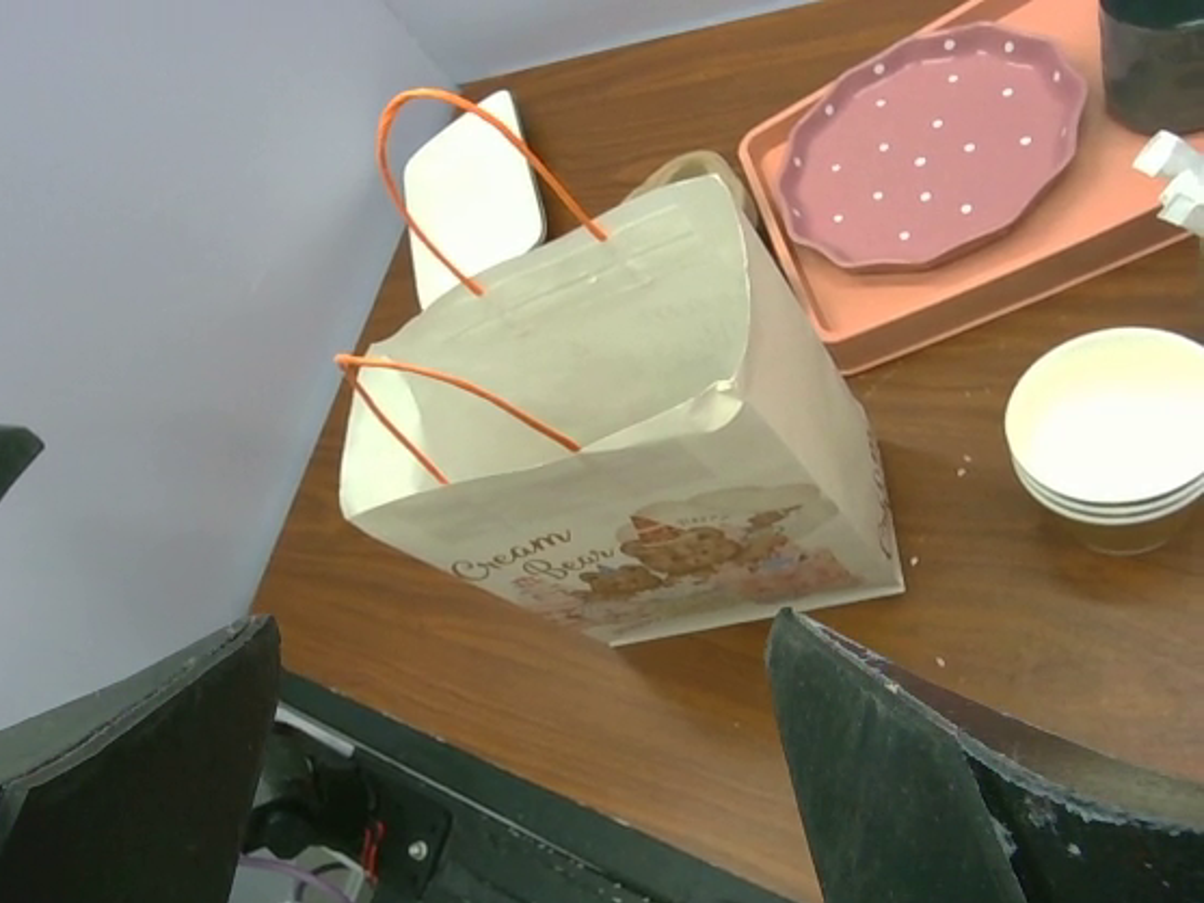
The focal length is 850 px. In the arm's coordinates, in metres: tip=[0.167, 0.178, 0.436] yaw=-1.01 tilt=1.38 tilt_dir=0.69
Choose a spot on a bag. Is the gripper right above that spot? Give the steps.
Bag: pixel (621, 463)
Spot straight below the gripper: (971, 848)
Offset right in the image ≈ -0.068 m
Offset up in the image ≈ 0.140 m
Image right, in the arm's axes = (cos(yaw), sin(yaw)) = (cos(-1.01), sin(-1.01)) = (0.532, -0.847)
Image up, in the arm's axes = (-sin(yaw), cos(yaw)) = (0.847, 0.532)
Move = offset right × image right + offset up × image up = -0.068 × (0.532, -0.847) + 0.140 × (0.847, 0.532) = (0.082, 0.132) m
Goal = tip + move = (0.167, 0.178) + (0.082, 0.132) = (0.249, 0.310) m
Distance to move = √(0.082² + 0.132²) = 0.155 m
Lined up (within 0.02 m)? 0.155 ≥ 0.02, so no
